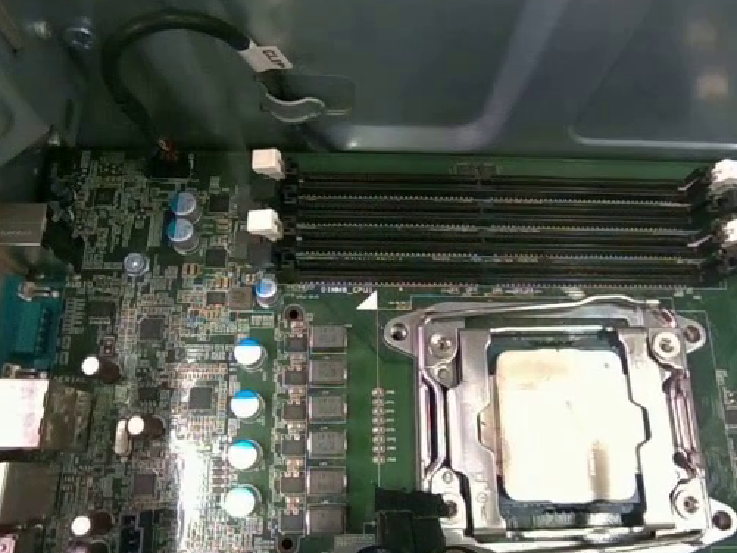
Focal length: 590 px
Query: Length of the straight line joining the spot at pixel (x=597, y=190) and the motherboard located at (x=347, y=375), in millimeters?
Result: Around 106 mm
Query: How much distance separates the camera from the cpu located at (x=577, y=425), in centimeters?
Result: Around 16.8 cm
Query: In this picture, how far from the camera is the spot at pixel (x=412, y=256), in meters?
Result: Around 0.190 m
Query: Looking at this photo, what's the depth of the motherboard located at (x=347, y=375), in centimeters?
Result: Around 17.8 cm
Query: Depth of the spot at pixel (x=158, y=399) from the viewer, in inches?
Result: Around 6.8 in
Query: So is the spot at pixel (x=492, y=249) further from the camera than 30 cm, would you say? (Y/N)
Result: N
